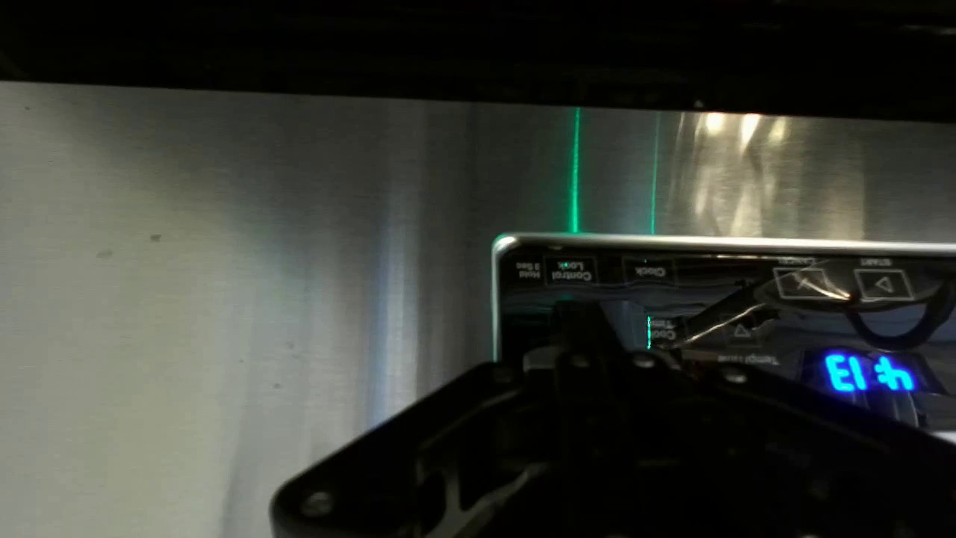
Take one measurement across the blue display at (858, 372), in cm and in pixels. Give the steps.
True size: about 2.9 cm
Opposite edges: (827, 372), (909, 372)
Apparent size = 909 - 827 = 82 px
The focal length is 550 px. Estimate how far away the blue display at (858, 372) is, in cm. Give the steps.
Distance from the camera = focal length * true size / apparent size = 550 * 2.9 / 82 = 19.5 cm
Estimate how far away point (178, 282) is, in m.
0.177
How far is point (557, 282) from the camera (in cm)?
18.7
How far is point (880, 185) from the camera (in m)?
0.213
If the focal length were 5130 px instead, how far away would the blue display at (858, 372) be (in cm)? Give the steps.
Distance from the camera = focal length * true size / apparent size = 5130 * 2.9 / 82 = 181.4 cm
